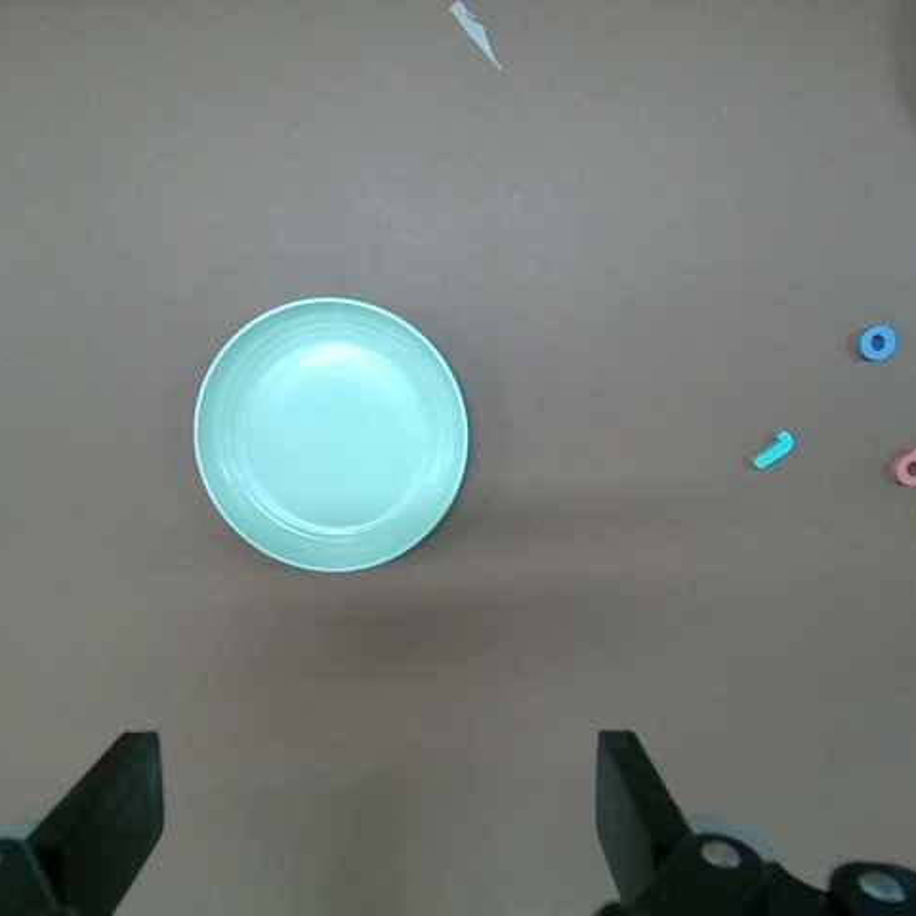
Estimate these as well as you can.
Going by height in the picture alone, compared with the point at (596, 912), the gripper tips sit higher.
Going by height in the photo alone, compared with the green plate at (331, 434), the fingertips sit lower.
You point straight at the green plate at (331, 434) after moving 62 millimetres left and 52 millimetres up.
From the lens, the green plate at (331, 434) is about 547 millimetres away.
